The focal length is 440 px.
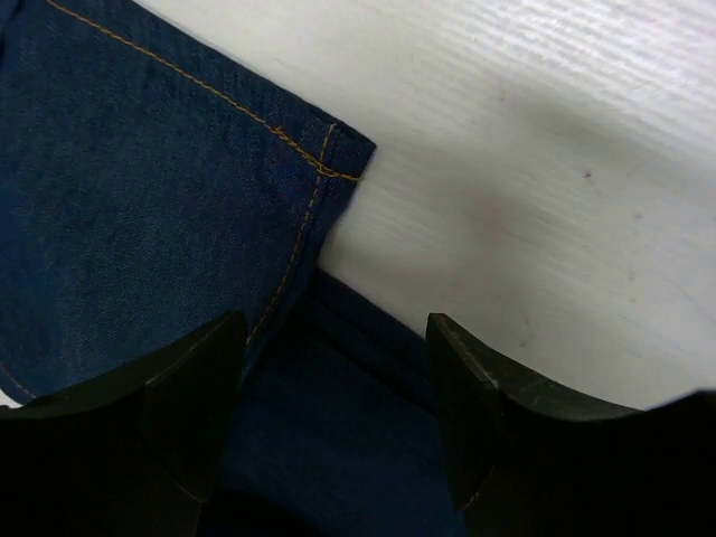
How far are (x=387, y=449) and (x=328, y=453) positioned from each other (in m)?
0.029

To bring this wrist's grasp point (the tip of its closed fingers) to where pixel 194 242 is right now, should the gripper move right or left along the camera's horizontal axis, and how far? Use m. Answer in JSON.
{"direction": "left", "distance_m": 0.058}

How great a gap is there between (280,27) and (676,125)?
0.394ft

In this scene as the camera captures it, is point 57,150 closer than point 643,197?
No

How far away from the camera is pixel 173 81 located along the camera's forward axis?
15.9 cm

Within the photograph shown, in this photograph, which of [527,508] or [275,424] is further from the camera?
[275,424]

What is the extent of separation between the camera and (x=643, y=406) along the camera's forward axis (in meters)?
0.147

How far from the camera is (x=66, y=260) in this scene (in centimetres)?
20.5

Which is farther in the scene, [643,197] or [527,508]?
[643,197]

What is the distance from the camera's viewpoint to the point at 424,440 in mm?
178

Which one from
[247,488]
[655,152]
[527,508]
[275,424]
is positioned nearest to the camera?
[527,508]

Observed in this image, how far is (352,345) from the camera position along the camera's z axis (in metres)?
0.175

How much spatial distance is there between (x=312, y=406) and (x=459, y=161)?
11.7cm

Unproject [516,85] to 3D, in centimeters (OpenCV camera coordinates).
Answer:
(4.8, -5.4, 12.6)

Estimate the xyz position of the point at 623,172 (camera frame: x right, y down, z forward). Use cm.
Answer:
(7.9, -2.9, 12.5)

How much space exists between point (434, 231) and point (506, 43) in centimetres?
5.9

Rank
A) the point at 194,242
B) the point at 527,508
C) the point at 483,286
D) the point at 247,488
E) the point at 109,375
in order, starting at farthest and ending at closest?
the point at 247,488, the point at 194,242, the point at 483,286, the point at 109,375, the point at 527,508

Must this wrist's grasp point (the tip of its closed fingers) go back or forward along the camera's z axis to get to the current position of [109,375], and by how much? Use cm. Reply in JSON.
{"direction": "back", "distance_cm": 5.8}

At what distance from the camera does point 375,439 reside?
0.185 metres

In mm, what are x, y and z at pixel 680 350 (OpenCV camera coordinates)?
(105, 25, 137)

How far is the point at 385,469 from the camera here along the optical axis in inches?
7.46

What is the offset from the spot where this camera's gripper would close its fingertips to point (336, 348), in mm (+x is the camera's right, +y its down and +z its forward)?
(0, 14, 28)

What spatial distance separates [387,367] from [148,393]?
0.353 ft

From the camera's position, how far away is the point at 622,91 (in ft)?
0.388

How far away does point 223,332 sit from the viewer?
0.414ft

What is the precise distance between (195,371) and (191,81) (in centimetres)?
10.9

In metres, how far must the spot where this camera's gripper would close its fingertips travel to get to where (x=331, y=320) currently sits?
0.024
